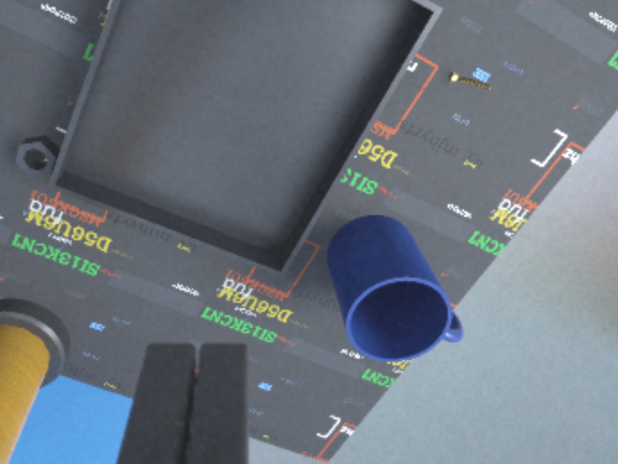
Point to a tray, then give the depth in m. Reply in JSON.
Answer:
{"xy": [233, 74], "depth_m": 0.365}

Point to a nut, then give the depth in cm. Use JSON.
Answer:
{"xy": [34, 165], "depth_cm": 37.5}

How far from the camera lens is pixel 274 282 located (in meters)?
0.463

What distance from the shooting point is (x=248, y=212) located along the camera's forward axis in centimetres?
42.2

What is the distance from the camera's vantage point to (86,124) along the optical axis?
1.210ft

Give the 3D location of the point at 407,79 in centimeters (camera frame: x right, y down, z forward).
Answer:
(7.0, -11.2, 38.7)

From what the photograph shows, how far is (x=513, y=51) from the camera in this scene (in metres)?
0.387

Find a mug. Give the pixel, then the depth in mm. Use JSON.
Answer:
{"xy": [389, 309], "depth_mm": 449}

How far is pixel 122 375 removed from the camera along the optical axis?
495mm

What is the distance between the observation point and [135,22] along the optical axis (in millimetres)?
339

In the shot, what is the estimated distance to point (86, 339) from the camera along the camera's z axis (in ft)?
1.539

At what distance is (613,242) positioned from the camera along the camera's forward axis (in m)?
1.481

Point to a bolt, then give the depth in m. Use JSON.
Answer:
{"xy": [468, 81], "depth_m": 0.389}
